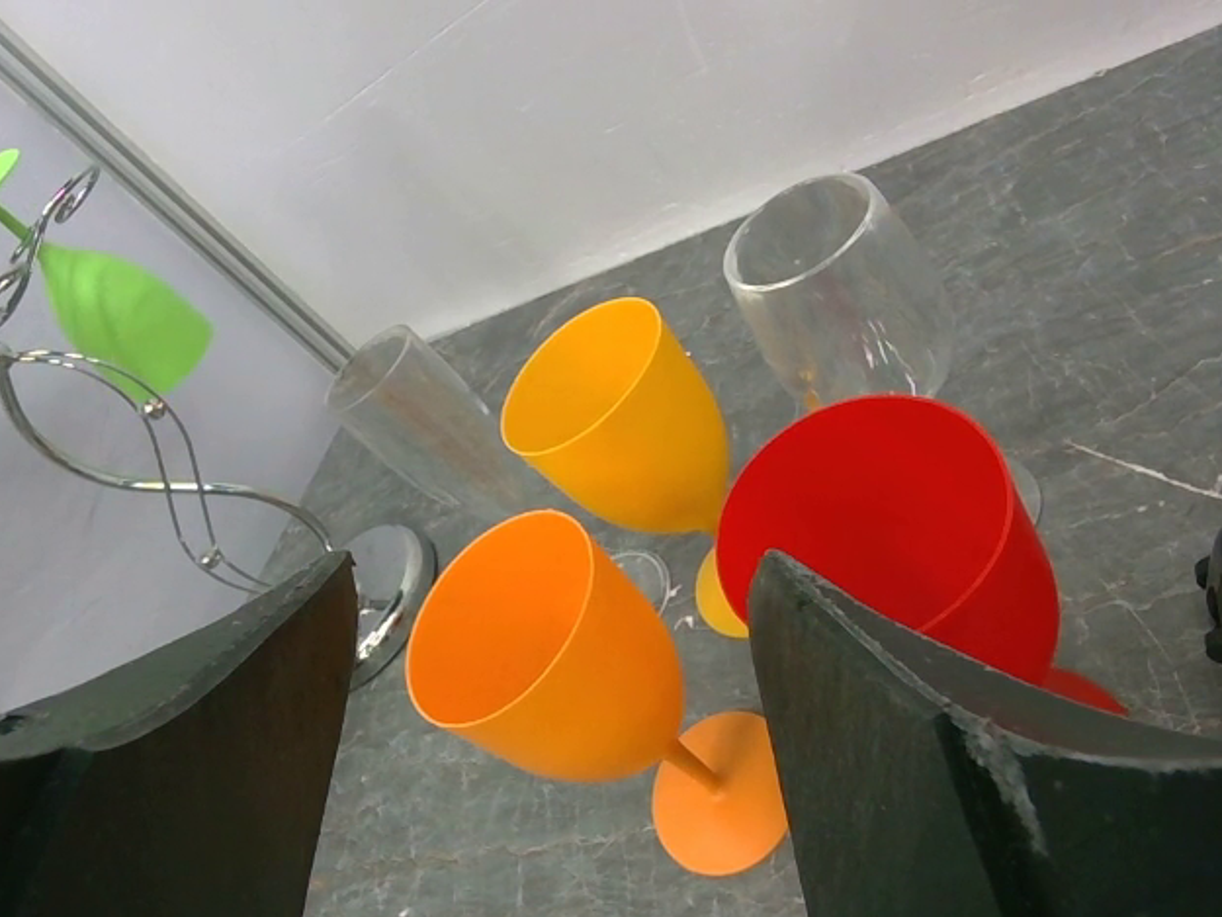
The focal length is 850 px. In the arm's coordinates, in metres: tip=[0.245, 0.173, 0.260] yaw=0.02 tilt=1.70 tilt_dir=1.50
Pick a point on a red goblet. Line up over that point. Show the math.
Red goblet: at (890, 511)
Where the gripper would land: below the picture
Offset right in the picture: about 0.041 m
Offset up in the picture: about 0.087 m
Picture right, in the arm's axes = (cos(yaw), sin(yaw)) = (cos(0.02), sin(0.02)) = (1.000, 0.020)
Picture up, in the arm's axes = (-sin(yaw), cos(yaw)) = (-0.020, 1.000)
Move = offset right * picture right + offset up * picture up = 0.041 * (1.000, 0.020) + 0.087 * (-0.020, 1.000) = (0.039, 0.088) m
Goal = tip + move = (0.245, 0.173) + (0.039, 0.088) = (0.284, 0.261) m
Length of the move = sqrt(0.039^2 + 0.088^2) = 0.096 m
Lined up before the move (within 0.02 m)? 0.096 >= 0.02, so no
